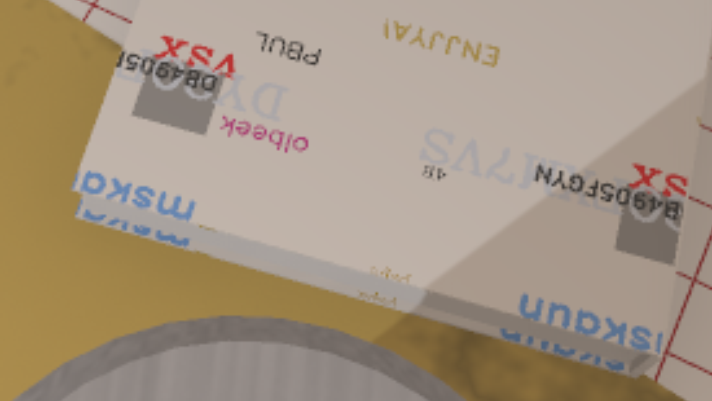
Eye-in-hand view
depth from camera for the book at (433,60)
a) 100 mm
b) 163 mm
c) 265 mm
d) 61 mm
c)
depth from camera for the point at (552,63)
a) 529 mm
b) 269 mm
b)
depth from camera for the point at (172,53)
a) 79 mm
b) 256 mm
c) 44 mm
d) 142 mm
b)
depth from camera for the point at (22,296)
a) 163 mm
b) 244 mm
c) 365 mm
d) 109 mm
b)
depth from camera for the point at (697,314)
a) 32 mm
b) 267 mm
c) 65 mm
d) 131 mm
b)
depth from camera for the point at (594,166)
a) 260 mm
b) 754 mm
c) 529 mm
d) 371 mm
a)
